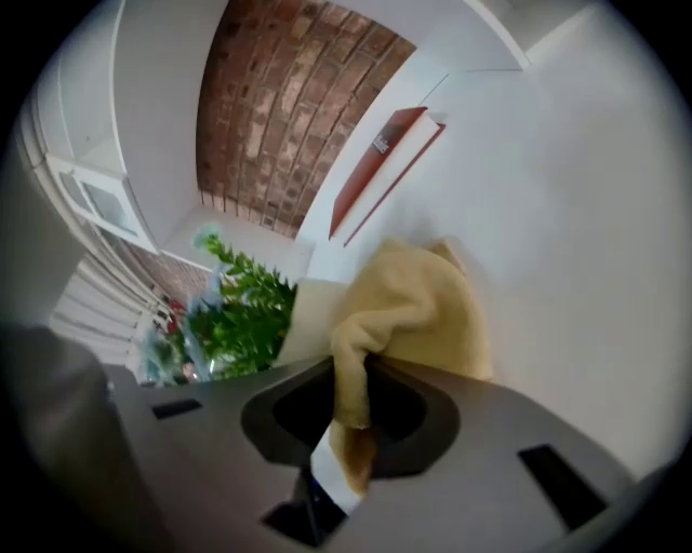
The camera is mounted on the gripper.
**Question:** What is the distance between the camera and the point at x=270, y=220 (cm)? Reply in plain English.
**Answer:** Approximately 64 cm.

**Question:** Relative to the point at x=473, y=196, how far back does the point at x=340, y=257 sit (cm)? Reply in plain English.
**Answer:** Around 22 cm deeper.

**Question:** Depth reading at the point at x=294, y=383 (cm)? Reply in plain English.
**Answer:** Around 6 cm.

**Question:** Camera-to-point at x=317, y=160 range (cm)? Reply in plain English.
**Answer:** Close to 44 cm.

**Question:** How far does the point at x=340, y=257 sit from the point at x=473, y=196 (cm)? Reply in plain English.
**Answer:** About 25 cm, straight-line.

**Question:** Which is the more faraway one, the point at x=358, y=149 or the point at x=442, y=225? Reply in plain English.
**Answer:** Looks like the point at x=358, y=149.

**Question:** how far is the point at x=442, y=225 from the point at x=358, y=149 in real life
(in cm) Reply in plain English.
**Answer:** Approximately 34 cm.

